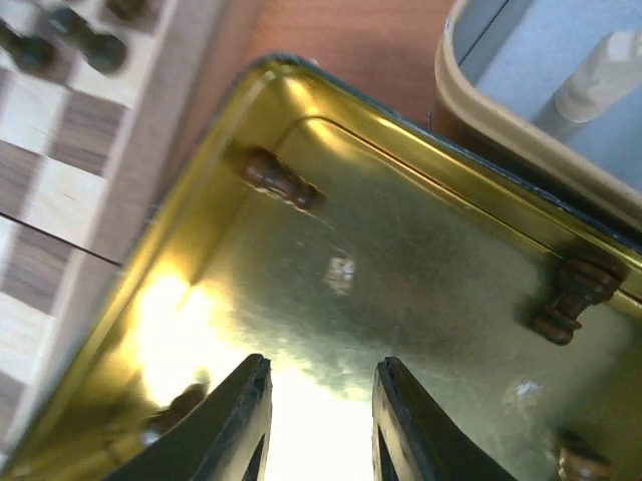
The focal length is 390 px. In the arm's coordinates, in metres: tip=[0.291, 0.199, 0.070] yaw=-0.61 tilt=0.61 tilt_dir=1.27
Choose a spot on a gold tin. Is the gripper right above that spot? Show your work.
Gold tin: pixel (421, 261)
Where the gripper would land: (358, 337)
Offset right in the image ≈ 0.025 m
Offset up in the image ≈ 0.029 m
Image right, in the arm's axes = (cos(yaw), sin(yaw)) = (cos(-0.61), sin(-0.61)) = (0.820, -0.573)
Image up, in the arm's axes = (-sin(yaw), cos(yaw)) = (0.573, 0.820)
Move = offset right * image right + offset up * image up = 0.025 * (0.820, -0.573) + 0.029 * (0.573, 0.820) = (0.037, 0.009) m
New position = tip + move = (0.291, 0.199) + (0.037, 0.009) = (0.328, 0.208) m
Length of the move = sqrt(0.037^2 + 0.009^2) = 0.038 m
Lined up (within 0.02 m)? 0.038 >= 0.02, so no
